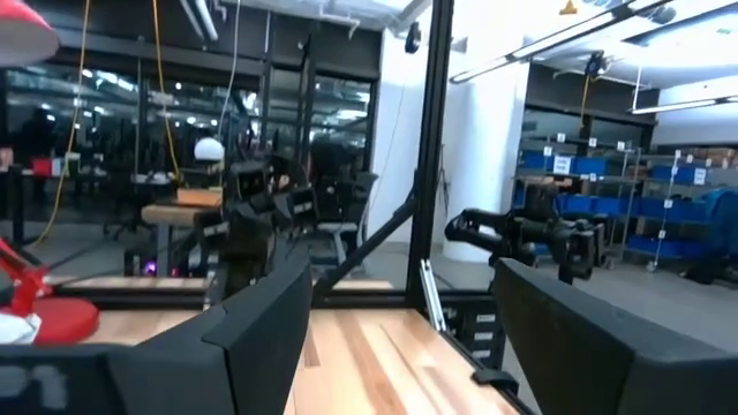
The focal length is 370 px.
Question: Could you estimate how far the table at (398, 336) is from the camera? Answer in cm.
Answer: Looks like 66.8 centimeters.

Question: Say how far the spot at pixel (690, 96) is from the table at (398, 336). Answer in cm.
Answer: Straight line: 616.8 centimeters.

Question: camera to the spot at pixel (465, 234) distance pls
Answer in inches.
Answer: I'd estimate 40.2 inches.

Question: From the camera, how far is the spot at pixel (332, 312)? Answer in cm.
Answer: The spot at pixel (332, 312) sits about 74.4 centimeters away.

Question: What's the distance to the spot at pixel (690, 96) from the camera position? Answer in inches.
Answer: 192.0 inches or so.

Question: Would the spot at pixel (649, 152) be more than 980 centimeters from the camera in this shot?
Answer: nope

